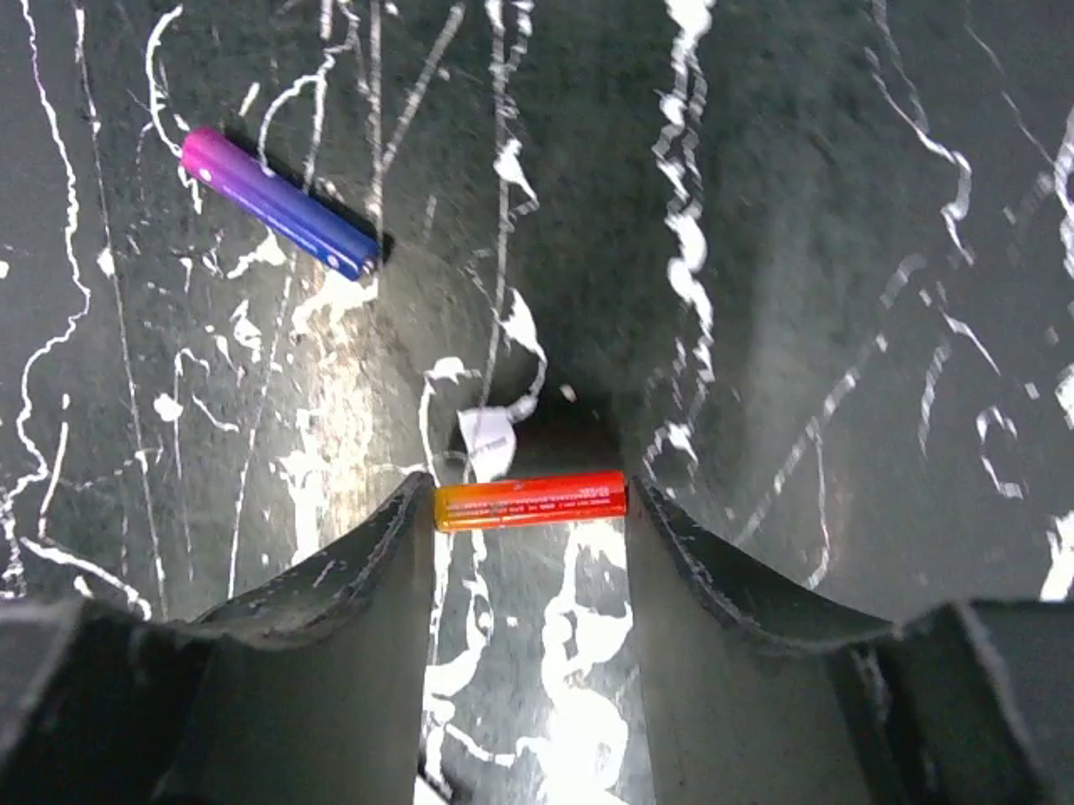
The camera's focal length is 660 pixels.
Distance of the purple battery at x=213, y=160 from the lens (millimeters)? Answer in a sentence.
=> Along the camera's viewing axis, the purple battery at x=213, y=160 is 133mm out.
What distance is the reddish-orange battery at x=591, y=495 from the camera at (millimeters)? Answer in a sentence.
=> Seen from the camera, the reddish-orange battery at x=591, y=495 lies at a depth of 146mm.
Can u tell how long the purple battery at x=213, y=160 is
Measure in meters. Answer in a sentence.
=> Taking its longest dimension, the purple battery at x=213, y=160 measures about 0.045m.
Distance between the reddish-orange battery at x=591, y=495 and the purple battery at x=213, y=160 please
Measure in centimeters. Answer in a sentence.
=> The real-world distance between the reddish-orange battery at x=591, y=495 and the purple battery at x=213, y=160 is approximately 10.6cm.
